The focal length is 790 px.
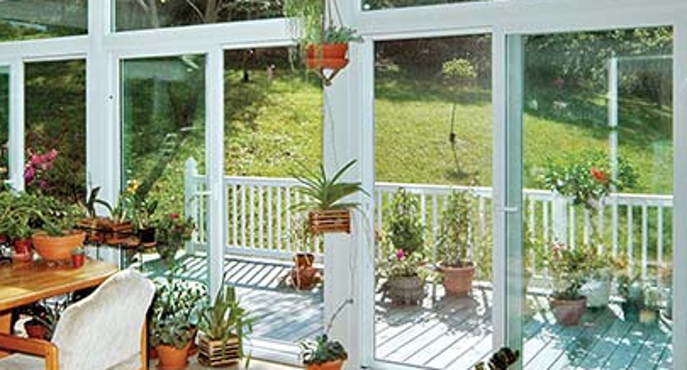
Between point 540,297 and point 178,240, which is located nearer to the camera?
point 540,297

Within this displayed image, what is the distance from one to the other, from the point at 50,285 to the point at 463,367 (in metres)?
2.16

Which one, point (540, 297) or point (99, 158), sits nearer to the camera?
point (540, 297)

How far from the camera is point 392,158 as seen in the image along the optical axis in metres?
4.49

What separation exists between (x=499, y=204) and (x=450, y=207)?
1.55 feet

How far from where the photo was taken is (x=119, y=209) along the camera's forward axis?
5.13 meters

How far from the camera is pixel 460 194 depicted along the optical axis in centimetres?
439

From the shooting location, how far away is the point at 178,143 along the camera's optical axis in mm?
5274

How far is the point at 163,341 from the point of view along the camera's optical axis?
473 cm

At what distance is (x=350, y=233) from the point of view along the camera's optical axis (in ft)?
14.7

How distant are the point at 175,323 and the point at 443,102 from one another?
81.2 inches

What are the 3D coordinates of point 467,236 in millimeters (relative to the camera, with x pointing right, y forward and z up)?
(710, 4506, -295)

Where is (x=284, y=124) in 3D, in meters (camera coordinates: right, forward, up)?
(-0.39, 5.31, 0.40)

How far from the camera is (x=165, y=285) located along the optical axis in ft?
17.1

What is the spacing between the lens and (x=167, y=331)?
4.76 m

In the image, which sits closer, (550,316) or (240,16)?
(550,316)

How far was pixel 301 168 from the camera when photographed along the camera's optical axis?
18.1 feet

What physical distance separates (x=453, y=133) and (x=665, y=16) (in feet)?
4.08

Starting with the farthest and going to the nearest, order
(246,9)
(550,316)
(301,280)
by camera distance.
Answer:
1. (301,280)
2. (246,9)
3. (550,316)

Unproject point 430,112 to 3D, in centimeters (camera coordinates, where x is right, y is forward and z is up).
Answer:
(48, 434, 40)

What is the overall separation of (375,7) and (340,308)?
5.62 ft

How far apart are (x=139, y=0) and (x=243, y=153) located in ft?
3.99

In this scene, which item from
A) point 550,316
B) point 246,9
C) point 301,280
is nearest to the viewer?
point 550,316
